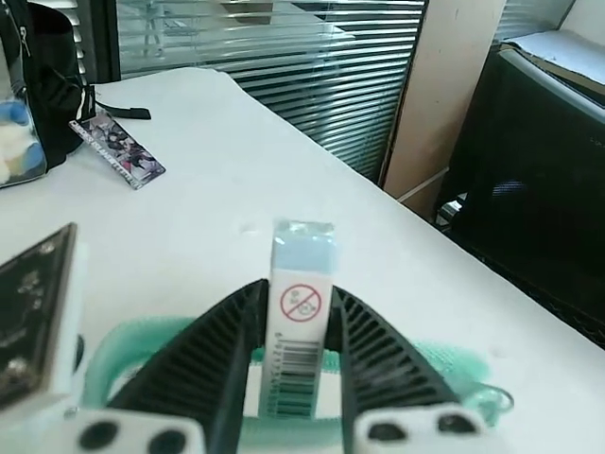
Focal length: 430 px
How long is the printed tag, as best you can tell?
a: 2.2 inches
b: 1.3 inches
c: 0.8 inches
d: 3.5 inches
d: 3.5 inches

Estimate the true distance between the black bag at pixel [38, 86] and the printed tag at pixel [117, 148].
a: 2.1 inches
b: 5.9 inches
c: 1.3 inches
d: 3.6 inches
d: 3.6 inches

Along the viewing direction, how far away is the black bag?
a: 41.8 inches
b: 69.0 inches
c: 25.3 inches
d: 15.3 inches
d: 15.3 inches

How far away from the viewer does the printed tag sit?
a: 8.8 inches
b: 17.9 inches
b: 17.9 inches

